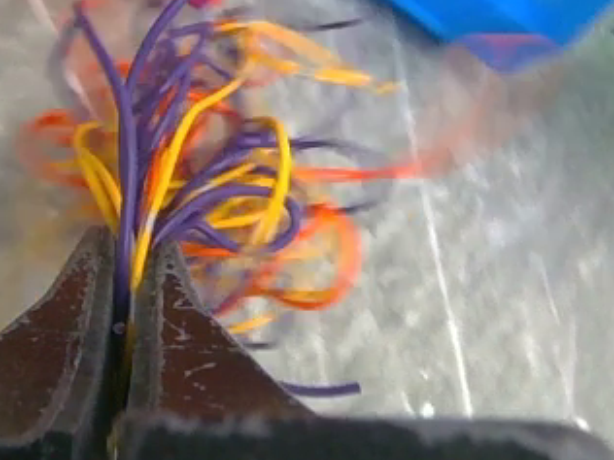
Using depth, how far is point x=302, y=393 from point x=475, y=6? 17.7 centimeters
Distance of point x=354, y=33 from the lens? 37.8 centimeters
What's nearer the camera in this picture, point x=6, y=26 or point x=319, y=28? point x=6, y=26
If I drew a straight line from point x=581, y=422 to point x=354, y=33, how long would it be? 21.3 centimeters
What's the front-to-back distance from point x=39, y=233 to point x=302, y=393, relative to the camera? 5.8 centimeters
